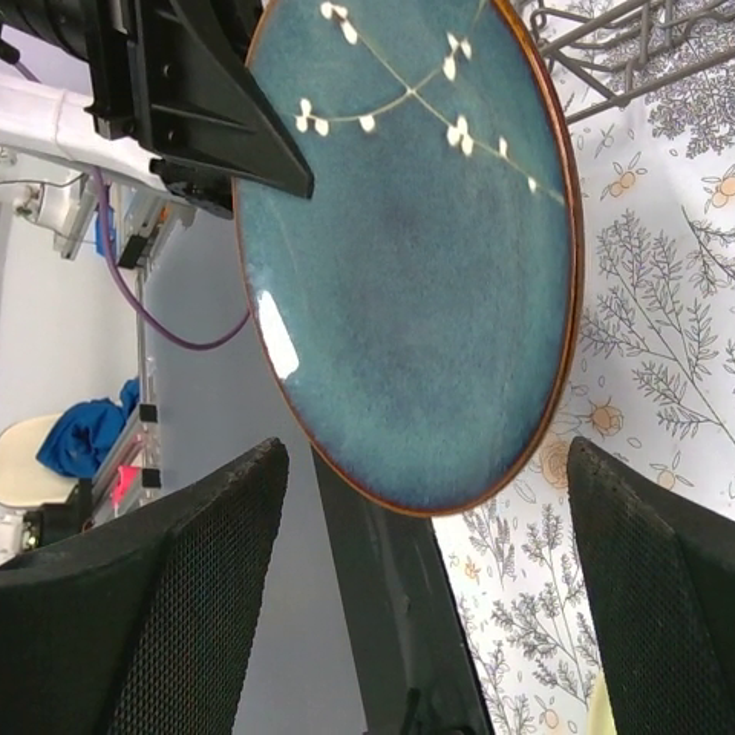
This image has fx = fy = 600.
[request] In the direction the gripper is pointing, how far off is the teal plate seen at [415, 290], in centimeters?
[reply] 9.2
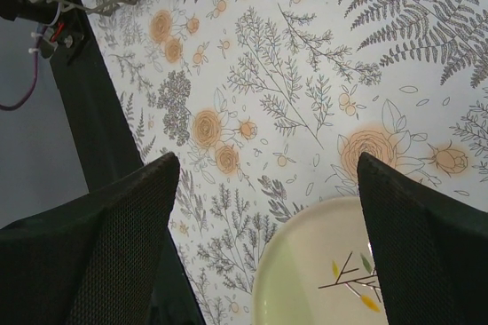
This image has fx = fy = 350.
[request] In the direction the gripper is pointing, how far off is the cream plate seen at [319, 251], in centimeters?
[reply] 1.2
